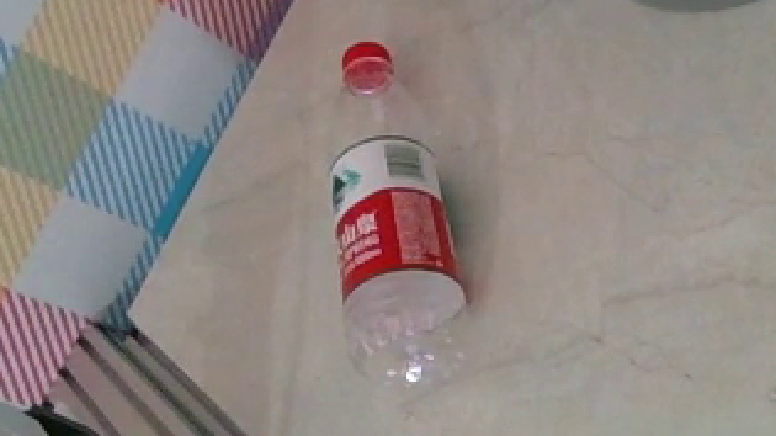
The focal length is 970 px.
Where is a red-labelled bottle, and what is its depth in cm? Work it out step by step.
Location: (402, 289)
Edges: (336, 219), (441, 206)
Size in pixels = √((441 − 336)² + (219 − 206)²) = 106 px
Physical size ≈ 5.7 cm
Depth = focal length × physical size / size in pixels = 970 × 5.7 / 106 = 52.2 cm
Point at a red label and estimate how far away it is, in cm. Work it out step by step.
Location: (397, 227)
Edges: (340, 245), (447, 228)
Size in pixels = √((447 − 340)² + (245 − 228)²) = 108 px
Physical size ≈ 5.7 cm
Depth = focal length × physical size / size in pixels = 970 × 5.7 / 108 = 51.2 cm
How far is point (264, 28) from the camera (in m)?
0.863
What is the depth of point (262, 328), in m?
0.641
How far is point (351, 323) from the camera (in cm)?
48.7
